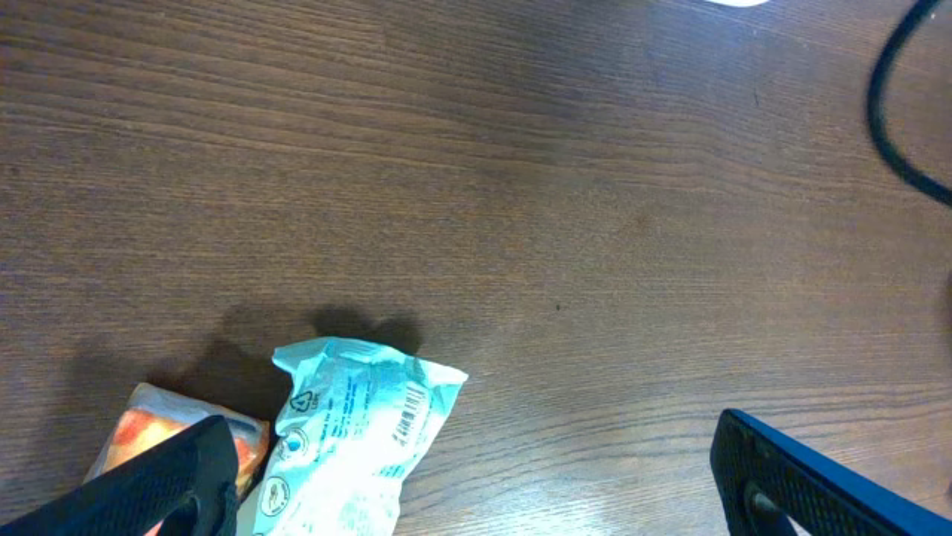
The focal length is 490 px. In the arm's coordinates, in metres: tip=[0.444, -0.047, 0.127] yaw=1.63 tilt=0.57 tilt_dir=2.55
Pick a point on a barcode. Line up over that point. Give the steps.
Barcode: at (414, 395)
Spot straight below the gripper: (374, 345)
Offset right in the picture ≈ 0.015 m
Offset up in the picture ≈ -0.021 m
Picture right, in the arm's axes = (cos(yaw), sin(yaw)) = (cos(1.63), sin(1.63)) = (-0.059, 0.998)
Picture up, in the arm's axes = (-sin(yaw), cos(yaw)) = (-0.998, -0.059)
Move = offset right × picture right + offset up × picture up = 0.015 × (-0.059, 0.998) + (-0.021) × (-0.998, -0.059) = (0.020, 0.016) m
New position = tip + move = (0.444, -0.047) + (0.020, 0.016) = (0.464, -0.031) m
Distance to move = √(0.020² + 0.016²) = 0.026 m
Lined up before moving (within 0.02 m)? 0.026 ≥ 0.02, so no
